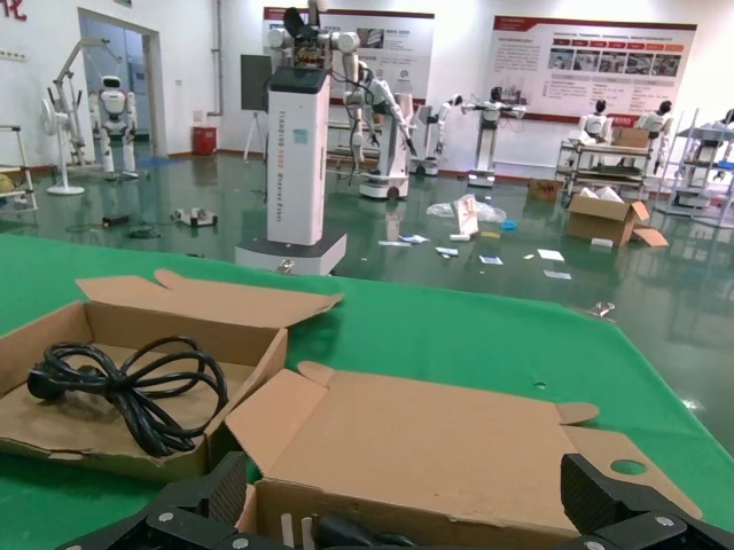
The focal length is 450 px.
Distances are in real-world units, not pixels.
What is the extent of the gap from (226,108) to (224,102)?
94 mm

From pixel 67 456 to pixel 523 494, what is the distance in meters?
0.320

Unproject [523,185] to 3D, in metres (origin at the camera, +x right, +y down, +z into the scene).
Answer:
(2.265, -1.364, 6.596)

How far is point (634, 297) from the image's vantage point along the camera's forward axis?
3135 millimetres

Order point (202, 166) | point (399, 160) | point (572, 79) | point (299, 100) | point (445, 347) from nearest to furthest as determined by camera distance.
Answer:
point (445, 347) → point (299, 100) → point (399, 160) → point (572, 79) → point (202, 166)

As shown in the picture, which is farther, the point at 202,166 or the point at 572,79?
the point at 202,166

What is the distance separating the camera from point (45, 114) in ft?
15.766

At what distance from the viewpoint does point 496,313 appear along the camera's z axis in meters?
0.707

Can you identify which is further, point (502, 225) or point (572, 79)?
point (572, 79)

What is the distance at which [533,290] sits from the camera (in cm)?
310.5

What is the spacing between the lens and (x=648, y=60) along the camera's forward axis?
5.854 m

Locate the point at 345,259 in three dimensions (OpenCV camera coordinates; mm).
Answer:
(-178, -136, 3388)

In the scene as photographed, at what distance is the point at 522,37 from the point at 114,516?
7.024m

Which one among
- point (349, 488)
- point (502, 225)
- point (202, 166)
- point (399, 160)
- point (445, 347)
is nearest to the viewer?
point (349, 488)

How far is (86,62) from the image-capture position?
5410 millimetres

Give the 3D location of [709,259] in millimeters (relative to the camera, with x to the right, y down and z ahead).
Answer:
(3190, -170, 4170)

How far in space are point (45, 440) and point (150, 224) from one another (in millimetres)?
3971

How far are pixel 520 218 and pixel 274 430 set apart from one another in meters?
5.241

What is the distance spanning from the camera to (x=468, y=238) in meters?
4.239

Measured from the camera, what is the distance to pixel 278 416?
1.186 ft

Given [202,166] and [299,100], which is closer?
[299,100]

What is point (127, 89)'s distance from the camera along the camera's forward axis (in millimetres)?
6010

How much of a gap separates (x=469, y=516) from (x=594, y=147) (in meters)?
6.237
